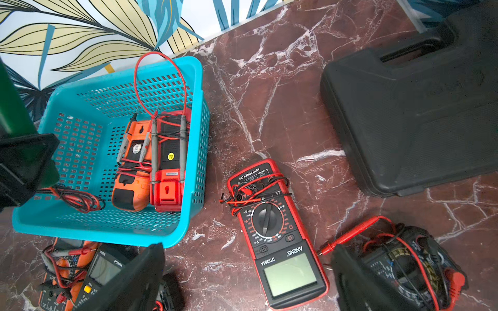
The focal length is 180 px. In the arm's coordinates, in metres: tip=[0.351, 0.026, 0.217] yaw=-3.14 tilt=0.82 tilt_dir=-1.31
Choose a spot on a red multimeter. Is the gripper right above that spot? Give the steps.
Red multimeter: pixel (280, 236)
Where the gripper would land: (276, 230)
Error right in the image ~ 0.005 m
Error up in the image ~ -0.008 m
Image right, in the arm's axes = (cos(yaw), sin(yaw)) = (cos(-3.14), sin(-3.14)) = (-1.000, -0.002)
Image up, in the arm's axes = (-sin(yaw), cos(yaw)) = (0.002, -1.000)
Move = error right * image right + error up * image up = 0.005 * (-1.000, -0.002) + (-0.008) * (0.002, -1.000) = (-0.005, 0.008) m
New position = tip + move = (0.351, 0.026) + (-0.005, 0.008) = (0.346, 0.034) m
Length of the move = sqrt((-0.005)**2 + 0.008**2) = 0.009 m
Lined up (within 0.02 m)? 0.009 < 0.02, so yes
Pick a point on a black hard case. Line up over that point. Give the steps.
Black hard case: pixel (417, 115)
Where the gripper would land: (276, 230)
Error right in the image ~ 0.178 m
Error up in the image ~ 0.126 m
Image right, in the arm's axes = (cos(yaw), sin(yaw)) = (cos(-3.14), sin(-3.14)) = (-1.000, -0.002)
Image up, in the arm's axes = (-sin(yaw), cos(yaw)) = (0.002, -1.000)
Move = error right * image right + error up * image up = 0.178 * (-1.000, -0.002) + 0.126 * (0.002, -1.000) = (-0.178, -0.126) m
New position = tip + move = (0.351, 0.026) + (-0.178, -0.126) = (0.173, -0.100) m
Length of the move = sqrt((-0.178)**2 + (-0.126)**2) = 0.218 m
Lined up before the move (within 0.02 m)? 0.218 >= 0.02, so no
